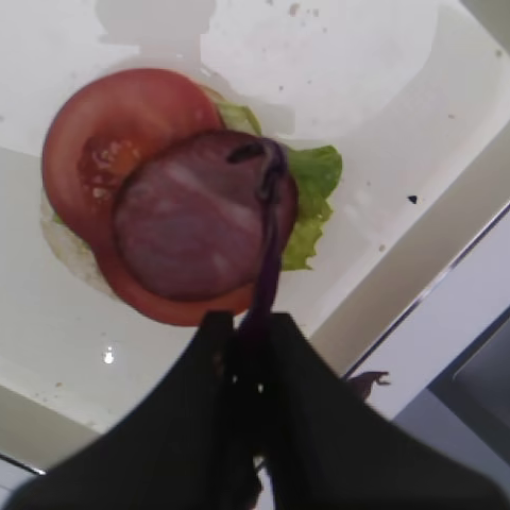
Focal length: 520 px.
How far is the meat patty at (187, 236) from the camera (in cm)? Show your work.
Physical size ≈ 5.4 cm
Opposite edges: (186, 301), (190, 138)
Size in pixels = √((190 - 186)² + (301 - 138)²) = 163 px
Distance from the camera = focal length · physical size / size in pixels = 520 · 5.4 / 163 = 17.2 cm
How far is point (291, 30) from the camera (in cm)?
18.4
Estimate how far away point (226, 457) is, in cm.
9.9
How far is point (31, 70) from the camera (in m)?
0.178
